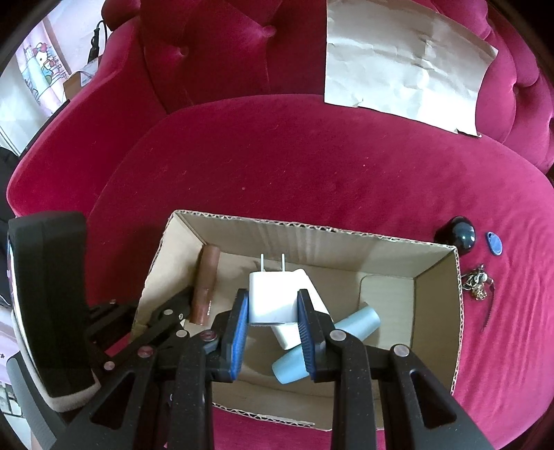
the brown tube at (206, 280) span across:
1.9 centimetres
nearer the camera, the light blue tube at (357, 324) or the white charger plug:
the white charger plug
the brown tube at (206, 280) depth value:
17.8 centimetres
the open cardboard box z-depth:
11.8 centimetres
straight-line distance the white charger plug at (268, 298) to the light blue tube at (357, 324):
7.5 centimetres
